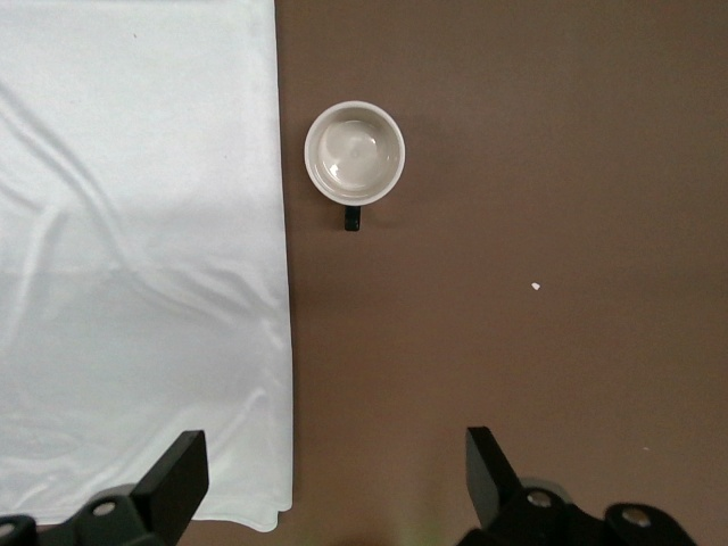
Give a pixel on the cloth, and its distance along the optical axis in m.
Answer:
[137, 250], 0.521 m

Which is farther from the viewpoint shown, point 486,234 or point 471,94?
point 486,234

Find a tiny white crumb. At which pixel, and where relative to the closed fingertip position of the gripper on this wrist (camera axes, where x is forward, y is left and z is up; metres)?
(535, 286), offset (0.373, -0.217, 0.046)

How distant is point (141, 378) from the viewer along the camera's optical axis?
0.57 meters

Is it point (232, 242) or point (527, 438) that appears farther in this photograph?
point (527, 438)

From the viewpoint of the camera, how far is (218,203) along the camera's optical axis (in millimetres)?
507

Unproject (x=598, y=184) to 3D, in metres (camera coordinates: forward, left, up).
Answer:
(0.504, -0.268, 0.104)

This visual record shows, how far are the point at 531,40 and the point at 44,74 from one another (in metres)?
0.52

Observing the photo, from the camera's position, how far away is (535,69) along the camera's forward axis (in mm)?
471

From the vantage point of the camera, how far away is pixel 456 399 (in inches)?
22.77

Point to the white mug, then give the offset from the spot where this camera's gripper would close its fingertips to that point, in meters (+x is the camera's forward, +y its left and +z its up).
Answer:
(353,152), offset (0.329, 0.004, 0.196)

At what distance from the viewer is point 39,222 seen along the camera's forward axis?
51.0cm

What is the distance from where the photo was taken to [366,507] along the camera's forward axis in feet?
2.05

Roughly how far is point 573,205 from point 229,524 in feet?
2.09

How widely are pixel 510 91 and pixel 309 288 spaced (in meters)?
0.32

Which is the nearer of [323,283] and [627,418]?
[323,283]

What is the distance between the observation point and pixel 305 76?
18.58 inches

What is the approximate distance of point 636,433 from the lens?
1.949 feet

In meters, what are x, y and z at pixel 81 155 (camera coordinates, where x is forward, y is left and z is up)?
(0.490, 0.321, 0.135)

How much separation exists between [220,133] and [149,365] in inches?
12.08
